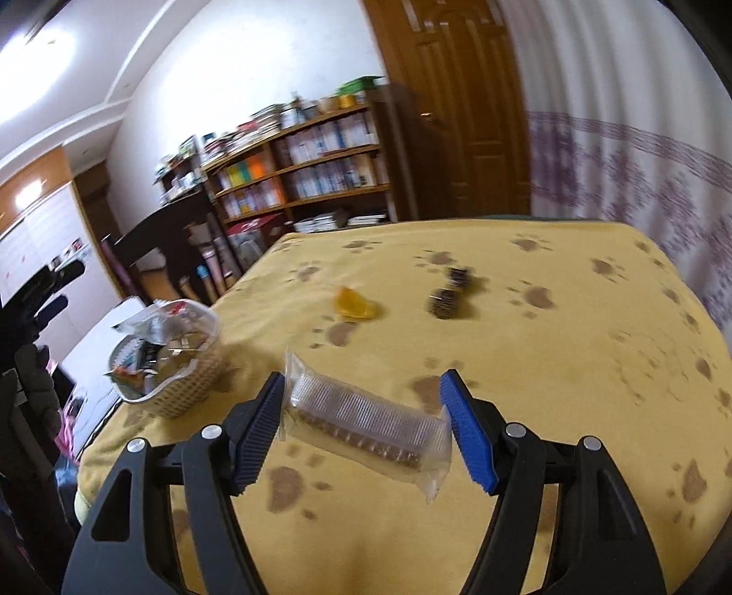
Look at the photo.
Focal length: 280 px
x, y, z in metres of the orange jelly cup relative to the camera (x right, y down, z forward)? (-0.011, 0.007, 0.350)
